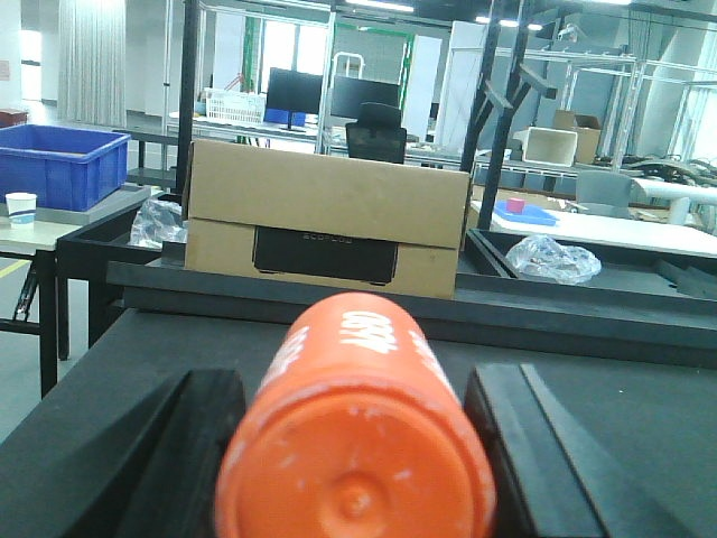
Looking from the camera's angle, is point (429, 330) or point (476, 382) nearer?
point (476, 382)

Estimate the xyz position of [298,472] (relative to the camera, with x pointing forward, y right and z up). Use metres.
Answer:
(0.083, -0.007, -0.034)

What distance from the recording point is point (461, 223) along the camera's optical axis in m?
0.934

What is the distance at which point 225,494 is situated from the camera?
0.082 meters

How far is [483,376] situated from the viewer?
9.8 centimetres

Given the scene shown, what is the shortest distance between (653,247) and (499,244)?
63.5 centimetres

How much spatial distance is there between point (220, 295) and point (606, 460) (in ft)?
2.867

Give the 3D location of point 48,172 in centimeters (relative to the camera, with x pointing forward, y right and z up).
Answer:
(138.2, -73.4, 18.0)

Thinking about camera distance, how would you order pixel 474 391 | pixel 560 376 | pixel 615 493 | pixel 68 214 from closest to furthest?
pixel 615 493 < pixel 474 391 < pixel 560 376 < pixel 68 214

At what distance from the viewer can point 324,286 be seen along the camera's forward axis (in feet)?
3.037

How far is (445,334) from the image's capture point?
3.152ft

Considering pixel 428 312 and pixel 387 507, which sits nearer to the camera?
pixel 387 507

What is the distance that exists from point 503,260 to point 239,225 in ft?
3.034

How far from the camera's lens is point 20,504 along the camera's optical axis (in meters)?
0.067

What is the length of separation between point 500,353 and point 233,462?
92.2 cm

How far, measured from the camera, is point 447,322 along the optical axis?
3.129 ft

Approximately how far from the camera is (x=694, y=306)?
3.988 ft

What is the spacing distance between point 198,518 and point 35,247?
1.368 meters

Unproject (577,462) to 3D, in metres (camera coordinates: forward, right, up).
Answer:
(0.079, 0.033, -0.031)

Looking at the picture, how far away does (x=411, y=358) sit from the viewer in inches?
4.17

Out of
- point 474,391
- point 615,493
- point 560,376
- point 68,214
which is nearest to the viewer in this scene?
point 615,493

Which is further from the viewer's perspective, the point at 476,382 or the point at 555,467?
the point at 476,382

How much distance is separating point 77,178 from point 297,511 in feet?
4.873
